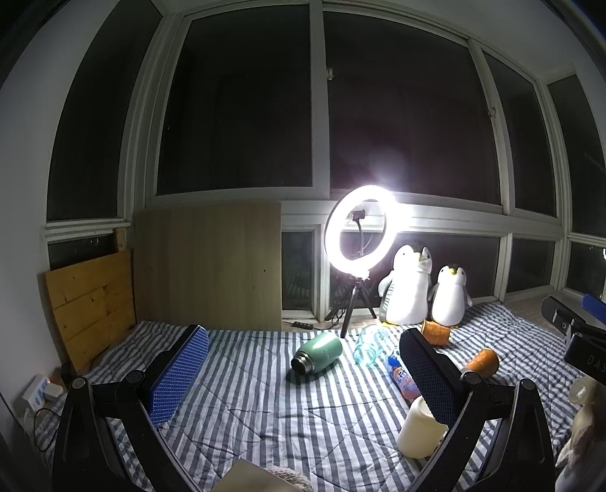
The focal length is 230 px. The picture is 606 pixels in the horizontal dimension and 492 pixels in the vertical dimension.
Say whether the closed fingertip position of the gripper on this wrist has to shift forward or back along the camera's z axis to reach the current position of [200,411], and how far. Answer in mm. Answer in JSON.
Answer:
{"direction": "forward", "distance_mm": 209}

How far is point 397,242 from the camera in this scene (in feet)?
2.563

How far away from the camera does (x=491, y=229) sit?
0.750m

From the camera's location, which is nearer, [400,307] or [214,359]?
[214,359]

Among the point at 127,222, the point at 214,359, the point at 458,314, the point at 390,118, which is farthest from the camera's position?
the point at 390,118

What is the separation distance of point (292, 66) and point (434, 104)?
0.604m

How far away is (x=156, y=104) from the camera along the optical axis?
644 millimetres

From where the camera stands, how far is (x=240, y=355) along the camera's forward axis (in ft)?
1.804

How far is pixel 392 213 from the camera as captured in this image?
2.127ft

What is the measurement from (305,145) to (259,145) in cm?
15.3

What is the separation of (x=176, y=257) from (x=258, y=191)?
347mm

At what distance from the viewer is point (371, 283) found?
80.3cm

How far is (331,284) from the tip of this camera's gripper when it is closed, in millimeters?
697

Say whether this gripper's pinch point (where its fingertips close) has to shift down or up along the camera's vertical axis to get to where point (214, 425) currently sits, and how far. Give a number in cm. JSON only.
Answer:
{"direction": "down", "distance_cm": 25.9}

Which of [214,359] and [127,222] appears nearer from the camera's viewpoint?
[214,359]

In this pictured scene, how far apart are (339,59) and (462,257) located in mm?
967

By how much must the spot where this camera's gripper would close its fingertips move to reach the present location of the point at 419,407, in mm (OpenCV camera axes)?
(164, 177, 120)

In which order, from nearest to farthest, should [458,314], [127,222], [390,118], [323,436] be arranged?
[323,436]
[458,314]
[127,222]
[390,118]

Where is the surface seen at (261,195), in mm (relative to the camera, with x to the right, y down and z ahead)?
(-135, -200, 722)

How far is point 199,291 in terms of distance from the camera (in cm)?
68.4

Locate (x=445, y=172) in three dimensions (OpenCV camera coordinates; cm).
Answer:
(56.9, -34.1, 76.7)

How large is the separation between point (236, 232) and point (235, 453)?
58.9 cm

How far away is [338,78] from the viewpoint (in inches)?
27.24

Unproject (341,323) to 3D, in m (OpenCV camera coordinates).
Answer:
(0.131, 0.227, 0.778)

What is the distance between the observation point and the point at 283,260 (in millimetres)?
810

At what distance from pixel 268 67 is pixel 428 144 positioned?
68.8 cm
